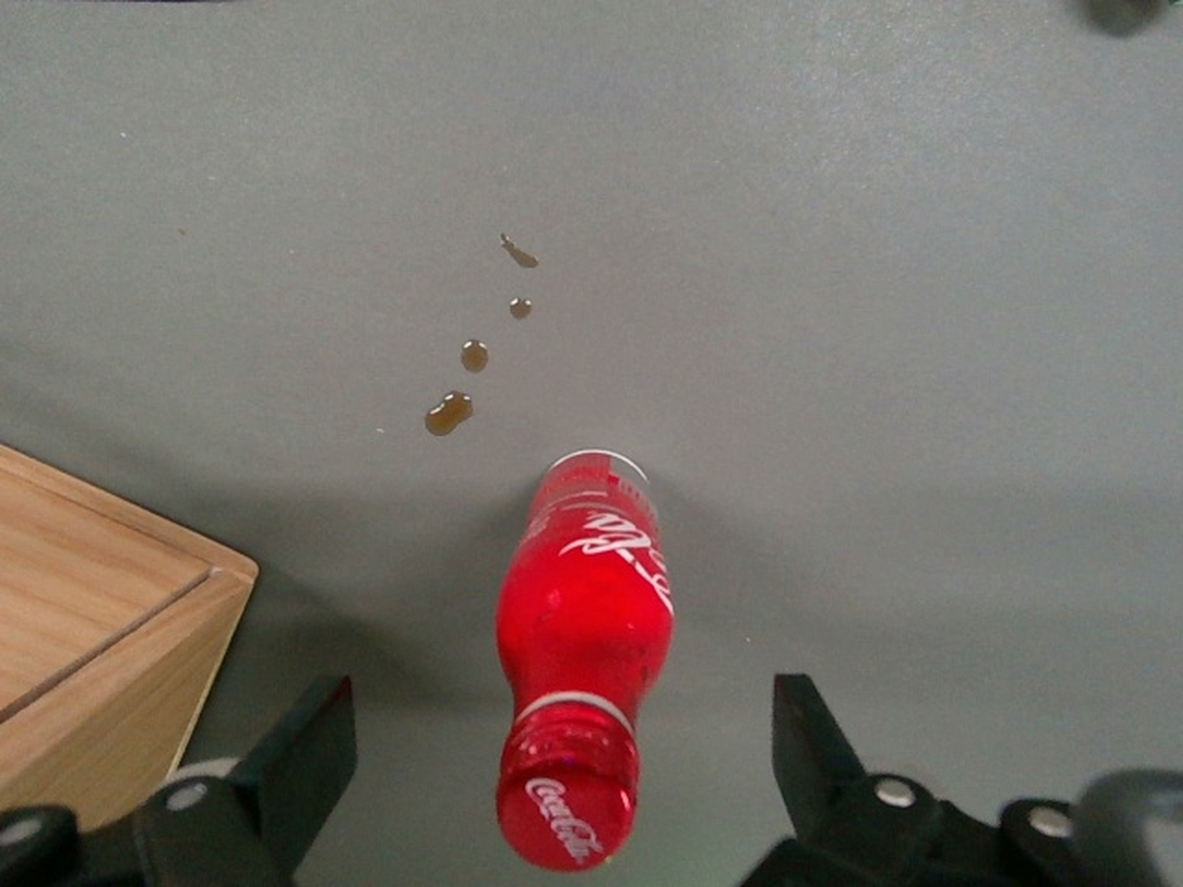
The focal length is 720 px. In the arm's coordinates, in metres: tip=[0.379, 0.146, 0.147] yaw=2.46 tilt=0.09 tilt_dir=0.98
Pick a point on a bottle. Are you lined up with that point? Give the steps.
Bottle: pixel (588, 631)
Spot straight below the gripper: (555, 688)
Error right in the image ≈ 0.007 m
Error up in the image ≈ 0.002 m
Image right, in the arm's axes = (cos(yaw), sin(yaw)) = (cos(2.46), sin(2.46)) = (-0.777, 0.630)
Image up, in the arm's axes = (-sin(yaw), cos(yaw)) = (-0.630, -0.777)
Move = error right · image right + error up · image up = 0.007 · (-0.777, 0.630) + 0.002 · (-0.630, -0.777) = (-0.007, 0.003) m
New position = tip + move = (0.379, 0.146) + (-0.007, 0.003) = (0.372, 0.149) m
Distance to move = √((-0.007)² + 0.003²) = 0.008 m
Lined up (within 0.02 m)? 0.008 < 0.02, so yes
